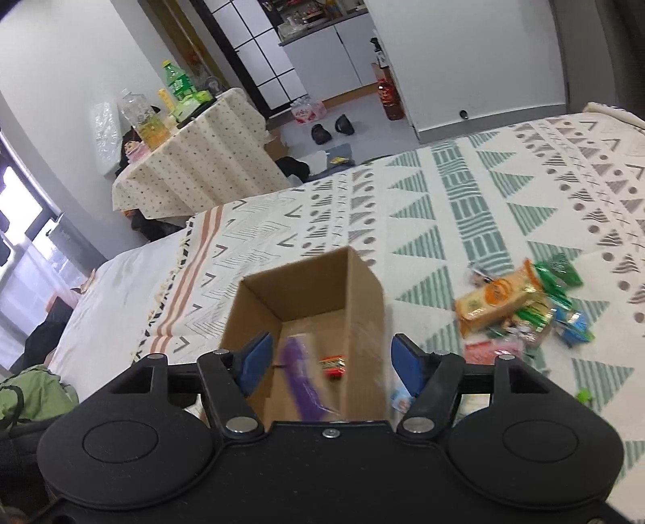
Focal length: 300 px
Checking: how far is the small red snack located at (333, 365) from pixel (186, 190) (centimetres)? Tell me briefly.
Approximately 72.6 cm.
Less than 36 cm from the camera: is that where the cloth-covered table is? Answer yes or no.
No.
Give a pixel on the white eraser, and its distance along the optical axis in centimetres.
No white eraser in view, so I can't say.
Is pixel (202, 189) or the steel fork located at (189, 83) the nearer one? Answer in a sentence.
I can't tell, because I don't see any steel fork.
